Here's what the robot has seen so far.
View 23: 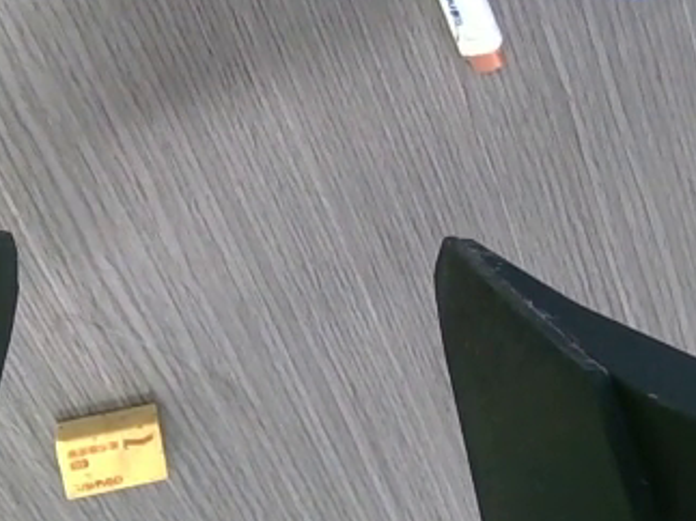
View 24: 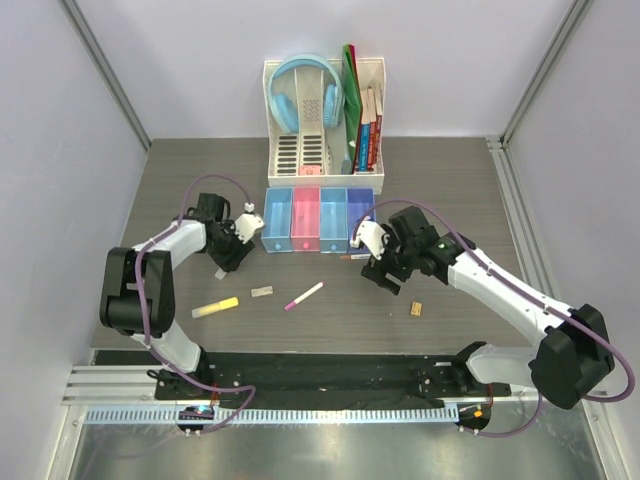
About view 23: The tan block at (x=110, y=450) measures 1.3 inches across.
